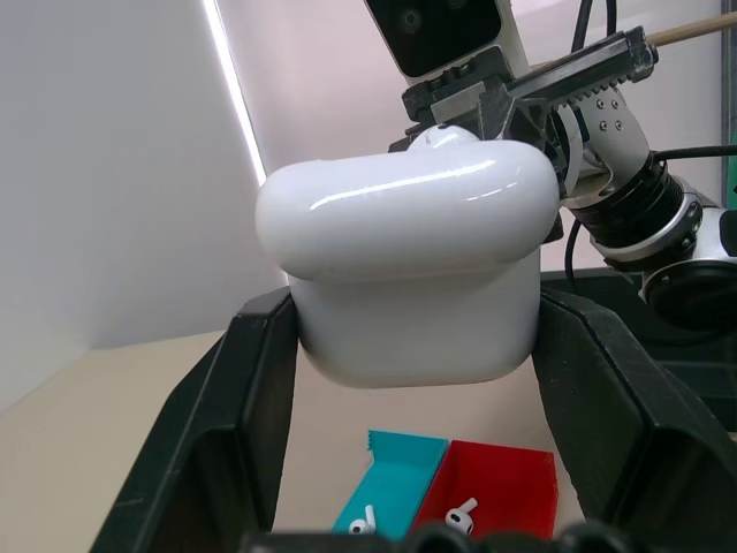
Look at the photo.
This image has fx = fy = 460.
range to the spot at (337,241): 7.3 cm.
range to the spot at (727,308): 28.0 cm.
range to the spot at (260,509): 6.9 cm.
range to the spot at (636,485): 6.3 cm.
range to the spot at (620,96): 23.7 cm.
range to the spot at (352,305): 8.9 cm.
